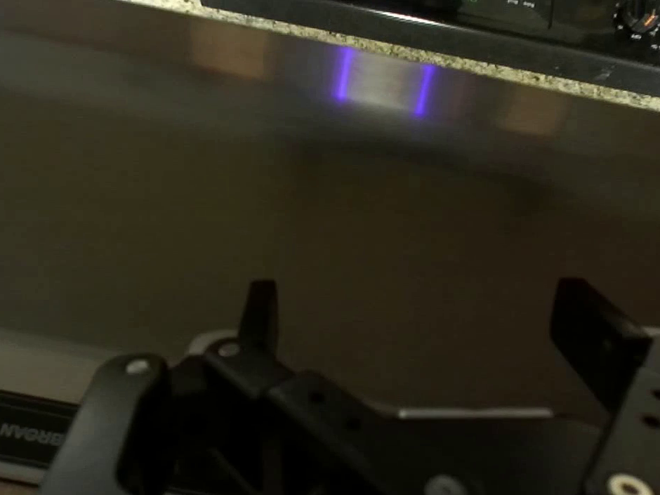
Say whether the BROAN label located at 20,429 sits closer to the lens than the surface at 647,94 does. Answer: yes
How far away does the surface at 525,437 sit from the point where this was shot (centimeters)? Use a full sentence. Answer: The z-distance from the camera to the surface at 525,437 is 9.2 centimeters.
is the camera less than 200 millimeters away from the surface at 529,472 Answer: yes
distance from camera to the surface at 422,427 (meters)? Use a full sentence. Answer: From the viewpoint of this photo, the surface at 422,427 is 0.097 meters away.
